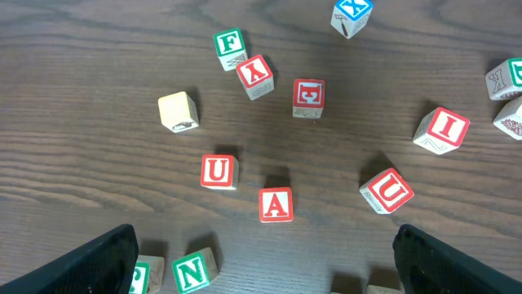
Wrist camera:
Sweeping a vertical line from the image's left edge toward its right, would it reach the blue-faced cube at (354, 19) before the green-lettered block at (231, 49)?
No.
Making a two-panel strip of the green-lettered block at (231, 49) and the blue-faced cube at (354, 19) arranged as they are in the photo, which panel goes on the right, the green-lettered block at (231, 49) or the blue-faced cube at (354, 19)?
The blue-faced cube.
